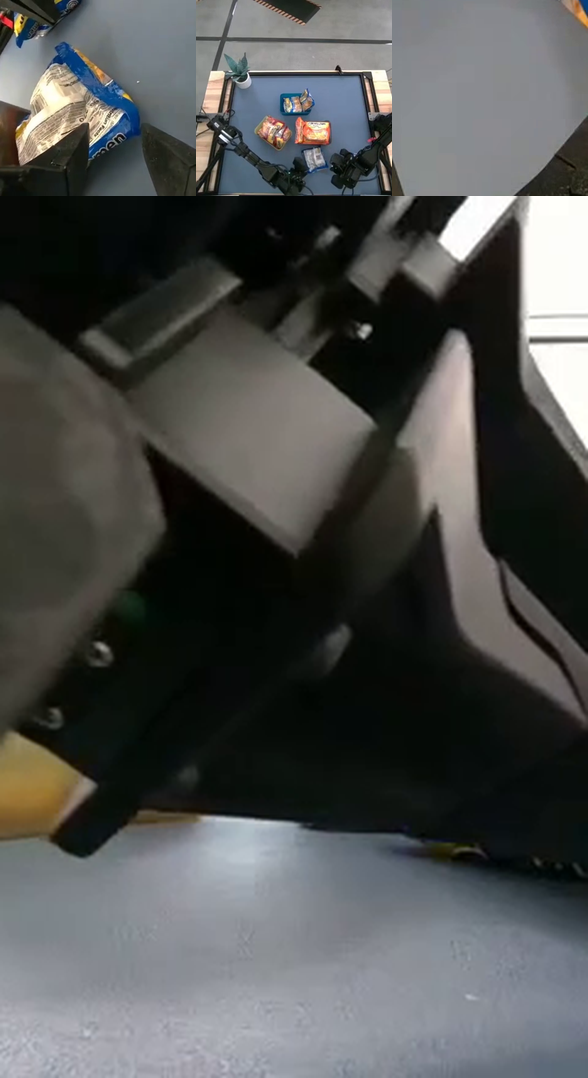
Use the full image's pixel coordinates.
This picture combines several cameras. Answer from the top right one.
**Say the depth of the point at column 511, row 22. Give it in cm. A rough figure will do.**
Estimated at 17 cm.

**The point at column 509, row 25 — depth, in cm? A rough figure will do.**
Depth: 17 cm.

**How far away from the viewer does the point at column 431, row 74 sit, in cm? A rough figure will do.**
Its depth is about 20 cm.

**Tell me how far into the scene the point at column 546, row 54 sits, measured from the camera. Give it in cm. A rough figure will do.**
16 cm from the camera.

**Could you figure out which of the point at column 575, row 22 and the point at column 436, row 102 is farther away?**
Probably the point at column 436, row 102.

